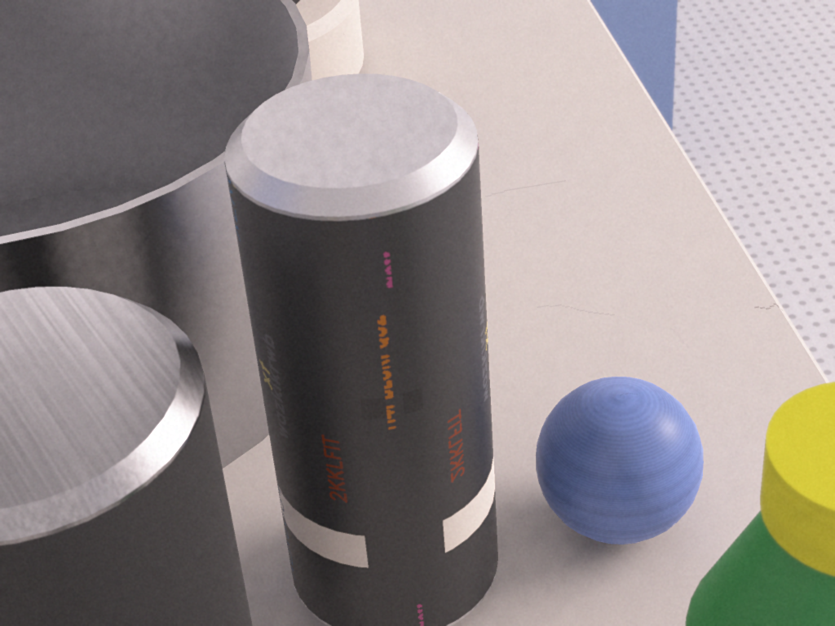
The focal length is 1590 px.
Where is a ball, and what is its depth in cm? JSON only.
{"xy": [619, 460], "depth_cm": 38.8}
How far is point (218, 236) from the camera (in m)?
0.406
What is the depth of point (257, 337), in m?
0.349
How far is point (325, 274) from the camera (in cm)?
32.1
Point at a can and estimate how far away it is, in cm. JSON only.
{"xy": [372, 343], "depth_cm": 33.1}
